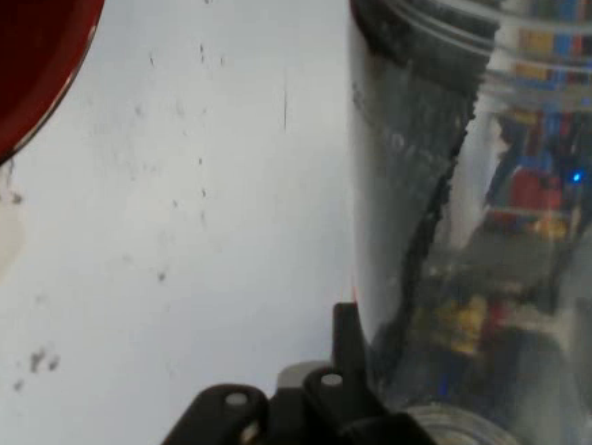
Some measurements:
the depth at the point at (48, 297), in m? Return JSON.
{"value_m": 0.315}

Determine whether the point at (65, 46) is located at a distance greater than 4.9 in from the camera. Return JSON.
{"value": true}

